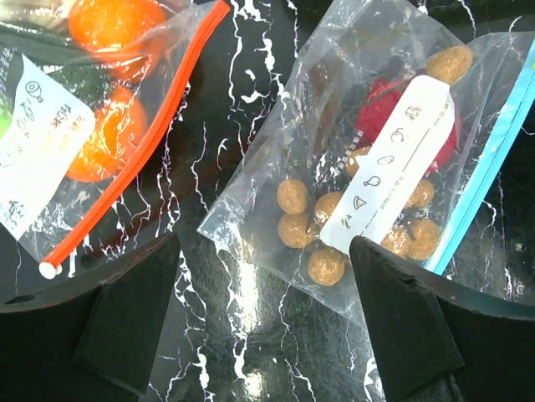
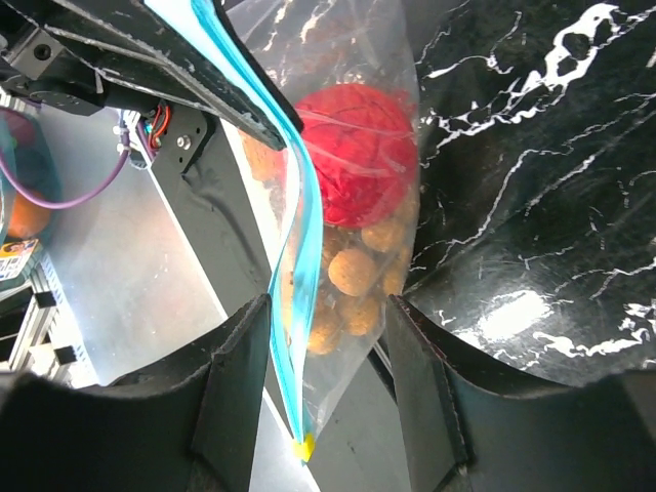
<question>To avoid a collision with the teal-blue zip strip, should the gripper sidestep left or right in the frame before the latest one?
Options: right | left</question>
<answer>left</answer>
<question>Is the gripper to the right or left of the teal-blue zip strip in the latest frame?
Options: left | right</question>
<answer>right</answer>
